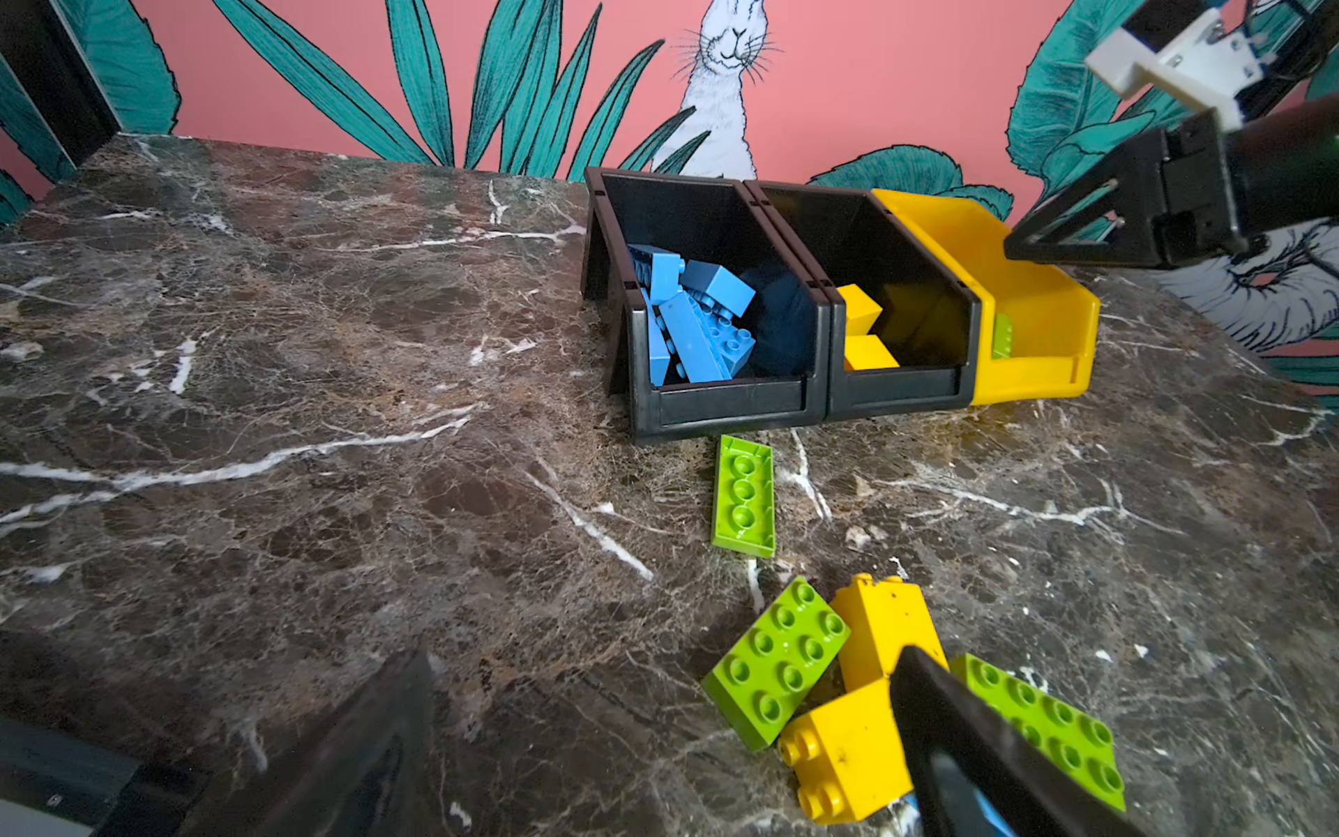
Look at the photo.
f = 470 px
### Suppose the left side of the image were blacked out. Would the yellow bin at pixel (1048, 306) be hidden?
No

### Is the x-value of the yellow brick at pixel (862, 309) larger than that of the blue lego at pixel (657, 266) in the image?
Yes

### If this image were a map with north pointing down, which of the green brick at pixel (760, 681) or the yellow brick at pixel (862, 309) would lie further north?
The green brick

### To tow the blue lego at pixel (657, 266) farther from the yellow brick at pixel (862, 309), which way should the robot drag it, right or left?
Left

